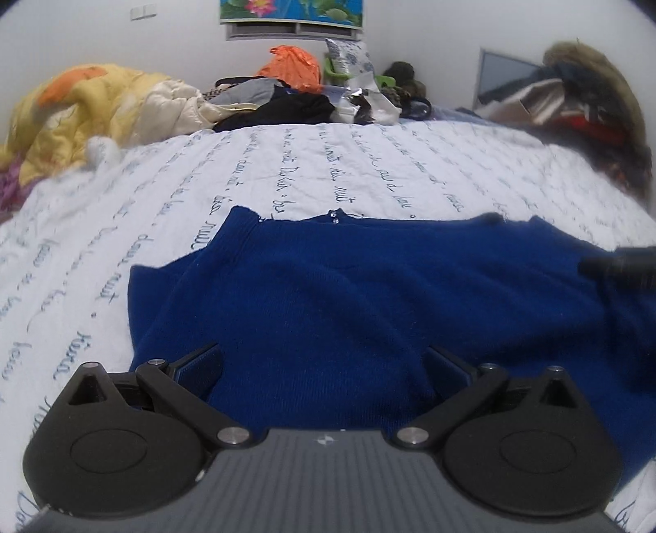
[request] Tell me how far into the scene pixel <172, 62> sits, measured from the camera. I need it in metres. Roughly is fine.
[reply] 1.43 metres
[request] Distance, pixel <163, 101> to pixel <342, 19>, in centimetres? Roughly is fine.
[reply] 217 centimetres
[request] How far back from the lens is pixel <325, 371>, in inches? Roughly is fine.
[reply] 5 inches
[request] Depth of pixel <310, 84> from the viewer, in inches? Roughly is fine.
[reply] 48 inches
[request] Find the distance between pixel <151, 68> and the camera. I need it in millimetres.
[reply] 1371 millimetres
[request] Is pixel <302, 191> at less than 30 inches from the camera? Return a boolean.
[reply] true
